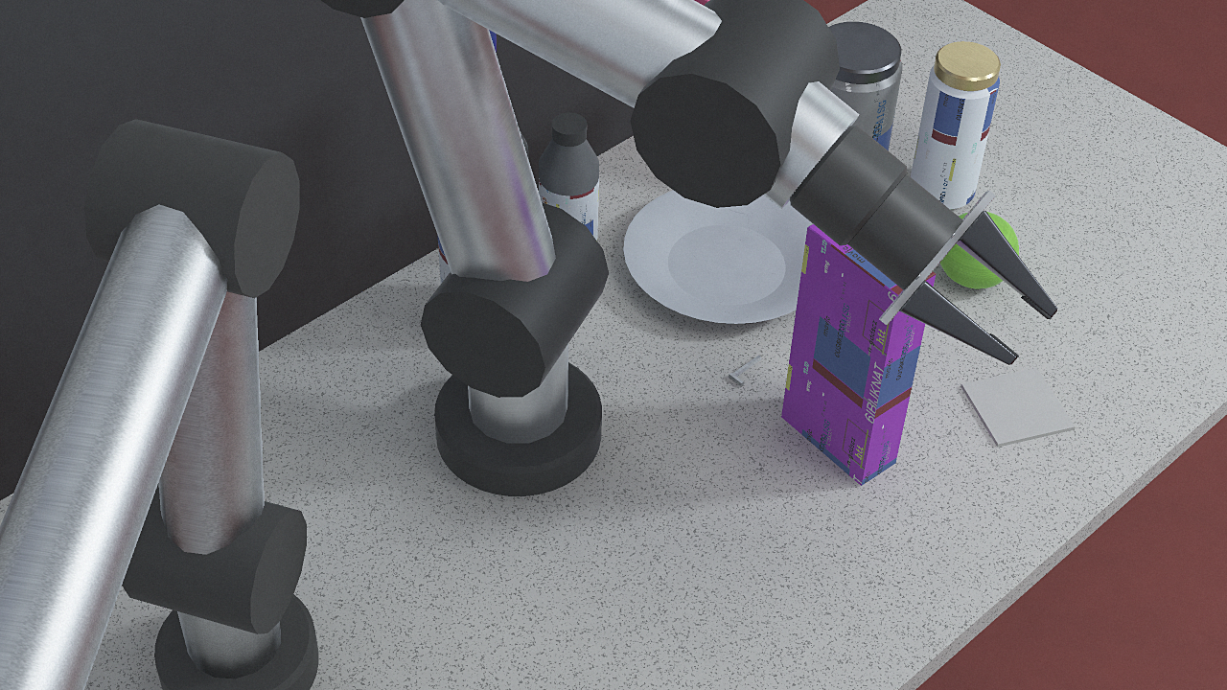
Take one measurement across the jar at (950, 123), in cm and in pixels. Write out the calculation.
Real size ≈ 6.0 cm
Endpoints: (921, 118), (988, 131)
Size in the image = √((988 − 921)² + (131 − 118)²) = 68 px
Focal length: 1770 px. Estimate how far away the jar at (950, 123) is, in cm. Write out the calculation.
Distance = focal length × real size / size in the image = 1770 × 6.0 / 68 = 156.2 cm
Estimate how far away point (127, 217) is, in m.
0.997
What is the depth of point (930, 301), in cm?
112.6
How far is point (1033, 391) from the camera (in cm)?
148.7
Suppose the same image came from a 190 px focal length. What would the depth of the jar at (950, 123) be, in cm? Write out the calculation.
Distance = focal length × real size / size in the image = 190 × 6.0 / 68 = 16.8 cm
